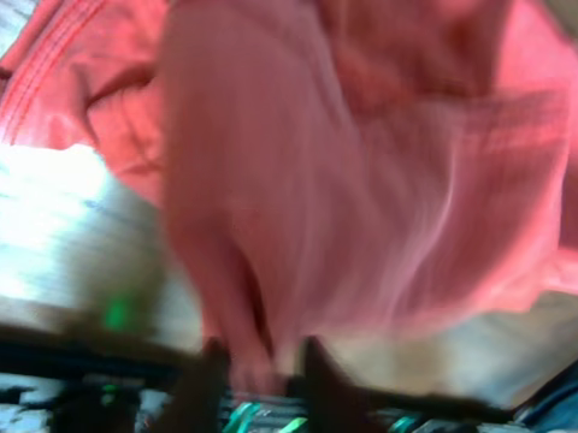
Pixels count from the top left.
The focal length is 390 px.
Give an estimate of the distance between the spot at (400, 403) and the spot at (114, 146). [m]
0.488 m
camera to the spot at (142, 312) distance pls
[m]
0.283 m
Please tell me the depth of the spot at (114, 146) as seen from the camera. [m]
0.174 m
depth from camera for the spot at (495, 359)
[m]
0.507 m
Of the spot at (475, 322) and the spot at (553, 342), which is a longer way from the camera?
the spot at (553, 342)
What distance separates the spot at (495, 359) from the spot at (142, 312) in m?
0.444 m
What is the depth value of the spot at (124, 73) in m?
0.169 m
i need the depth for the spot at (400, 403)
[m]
0.512 m
